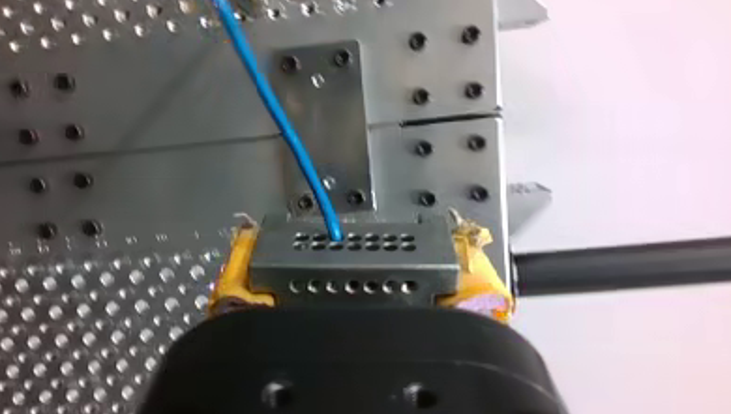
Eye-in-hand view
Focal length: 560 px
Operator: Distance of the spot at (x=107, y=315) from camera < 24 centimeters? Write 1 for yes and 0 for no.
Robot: 0
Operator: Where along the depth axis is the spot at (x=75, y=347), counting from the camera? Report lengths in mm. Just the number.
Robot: 373
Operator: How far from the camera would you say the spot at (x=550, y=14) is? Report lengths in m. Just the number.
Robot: 0.354
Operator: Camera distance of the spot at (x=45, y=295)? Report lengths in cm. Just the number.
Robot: 37.1
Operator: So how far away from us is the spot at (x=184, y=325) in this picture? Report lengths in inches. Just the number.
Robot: 14.6
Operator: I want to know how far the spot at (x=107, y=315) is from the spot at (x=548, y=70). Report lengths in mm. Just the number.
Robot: 326
